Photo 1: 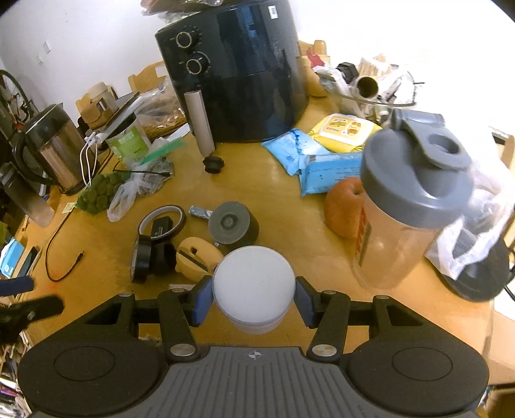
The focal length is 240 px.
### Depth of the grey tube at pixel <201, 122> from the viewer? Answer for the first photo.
0.383 metres.

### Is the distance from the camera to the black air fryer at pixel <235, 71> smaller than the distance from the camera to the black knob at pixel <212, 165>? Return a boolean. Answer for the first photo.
True

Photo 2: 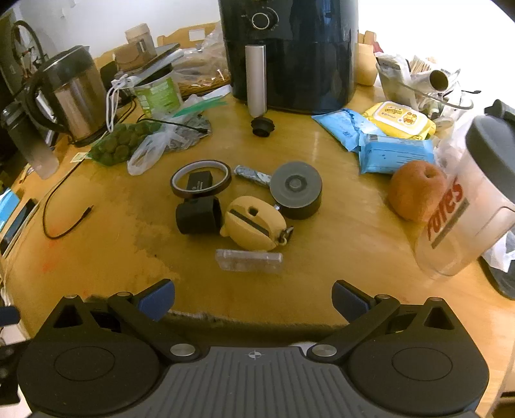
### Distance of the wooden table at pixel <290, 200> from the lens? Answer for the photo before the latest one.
0.364 metres.

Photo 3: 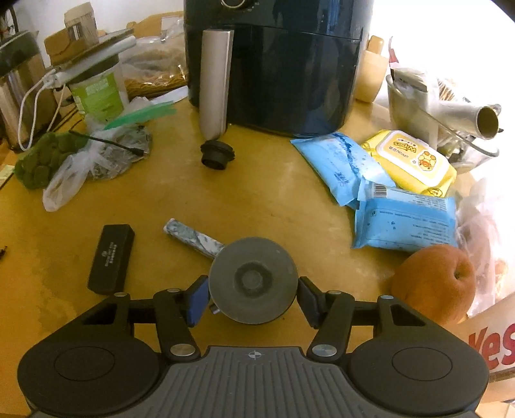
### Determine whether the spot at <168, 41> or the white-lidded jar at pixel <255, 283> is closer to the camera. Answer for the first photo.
The white-lidded jar at pixel <255, 283>.

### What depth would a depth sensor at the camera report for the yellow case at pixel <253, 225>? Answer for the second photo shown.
0.244 metres.

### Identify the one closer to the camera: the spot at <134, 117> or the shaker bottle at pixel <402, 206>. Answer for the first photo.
The shaker bottle at pixel <402, 206>.

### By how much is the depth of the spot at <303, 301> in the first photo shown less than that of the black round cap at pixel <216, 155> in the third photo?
0.141 metres.

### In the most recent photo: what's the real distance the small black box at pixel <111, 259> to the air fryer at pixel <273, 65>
0.263 metres.

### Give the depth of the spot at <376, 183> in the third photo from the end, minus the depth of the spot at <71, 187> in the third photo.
-0.101 metres.

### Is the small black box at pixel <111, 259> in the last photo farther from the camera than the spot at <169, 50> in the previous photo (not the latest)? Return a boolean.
False

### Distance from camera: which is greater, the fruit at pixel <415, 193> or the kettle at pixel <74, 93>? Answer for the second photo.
The kettle.

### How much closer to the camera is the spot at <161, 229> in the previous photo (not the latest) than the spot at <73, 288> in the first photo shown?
0.049 metres.

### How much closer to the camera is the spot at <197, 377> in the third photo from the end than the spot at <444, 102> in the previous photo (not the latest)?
0.227 metres.

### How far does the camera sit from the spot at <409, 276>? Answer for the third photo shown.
0.159 metres.

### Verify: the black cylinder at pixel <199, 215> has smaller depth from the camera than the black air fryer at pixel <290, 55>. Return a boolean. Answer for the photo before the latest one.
True

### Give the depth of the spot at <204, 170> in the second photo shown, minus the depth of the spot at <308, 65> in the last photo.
0.131 metres.

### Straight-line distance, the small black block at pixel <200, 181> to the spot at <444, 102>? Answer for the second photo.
0.423 metres.

